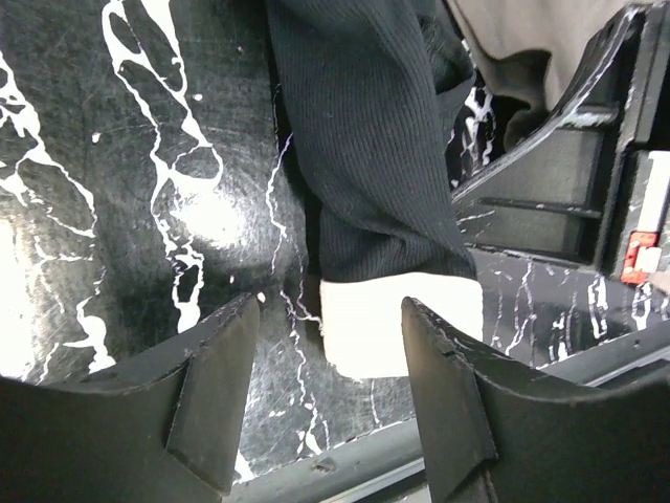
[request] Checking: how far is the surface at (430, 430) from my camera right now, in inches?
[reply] 4.4 inches
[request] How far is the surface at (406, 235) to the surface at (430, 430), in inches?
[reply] 3.1 inches
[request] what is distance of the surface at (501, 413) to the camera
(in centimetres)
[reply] 6.6 centimetres
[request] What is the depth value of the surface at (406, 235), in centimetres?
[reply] 16.5 centimetres
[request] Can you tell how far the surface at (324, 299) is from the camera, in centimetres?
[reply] 17.9 centimetres
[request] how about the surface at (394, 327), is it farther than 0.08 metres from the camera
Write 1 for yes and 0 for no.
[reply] 1
